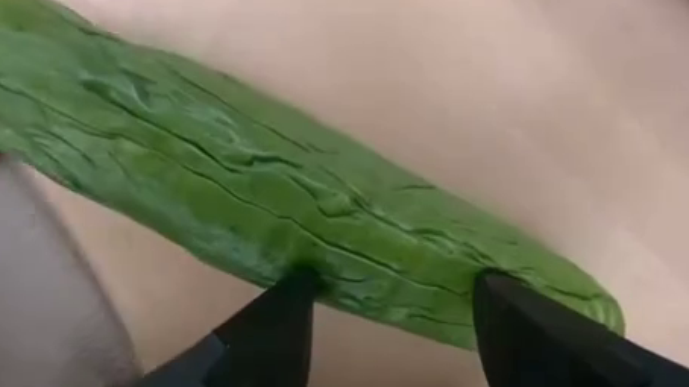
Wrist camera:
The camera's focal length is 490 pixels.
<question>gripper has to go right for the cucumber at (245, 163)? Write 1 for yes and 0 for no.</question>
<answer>0</answer>
